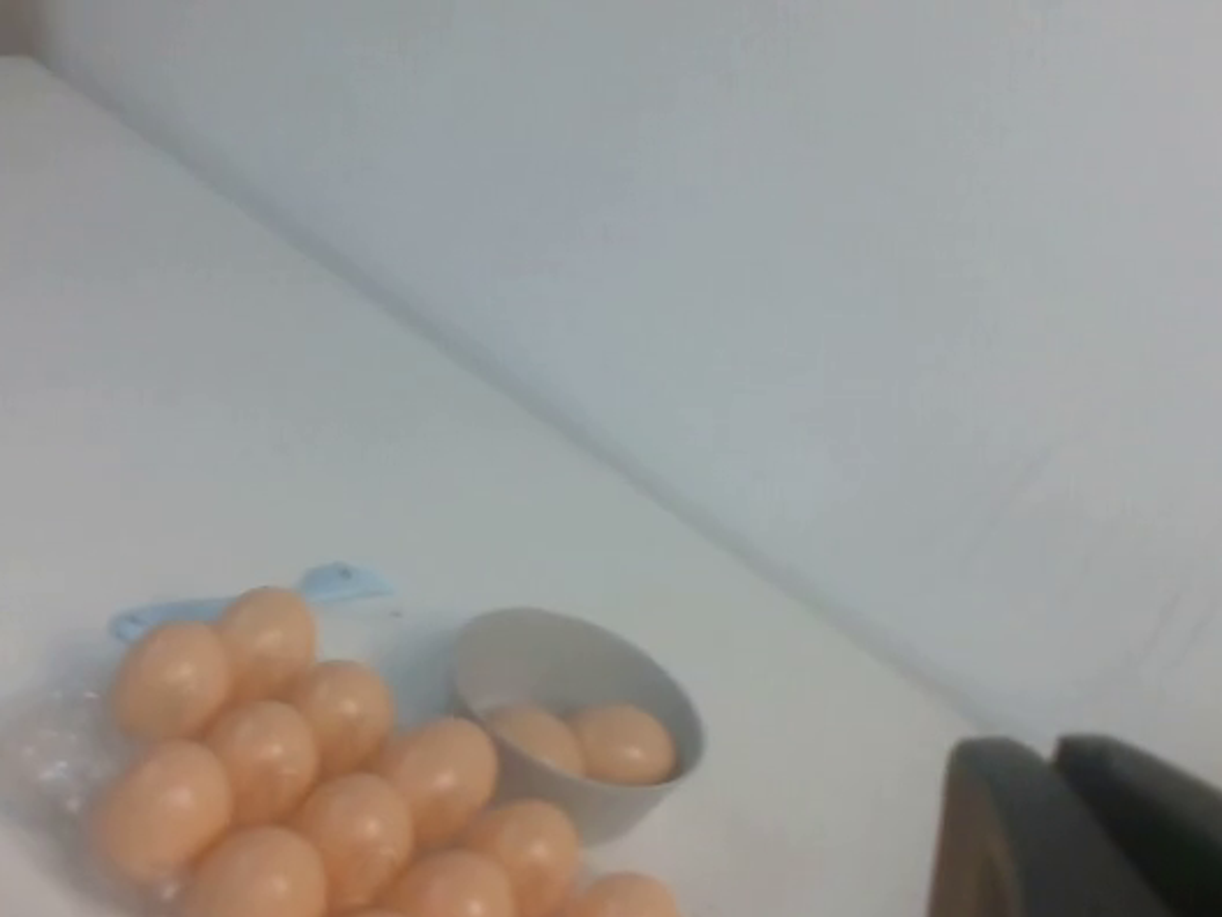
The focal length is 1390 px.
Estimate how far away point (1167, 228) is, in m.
0.718
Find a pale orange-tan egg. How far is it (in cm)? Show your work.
Position in the image: (174, 681)
Endpoints: (114, 681), (230, 681)
Size in the image = 230 − 114 = 116 px
True size ≈ 4.3 cm
Distance = focal length × true size ÷ size in the image = 1390 × 4.3 ÷ 116 = 51.5 cm
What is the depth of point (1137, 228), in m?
0.727
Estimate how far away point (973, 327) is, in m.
0.792
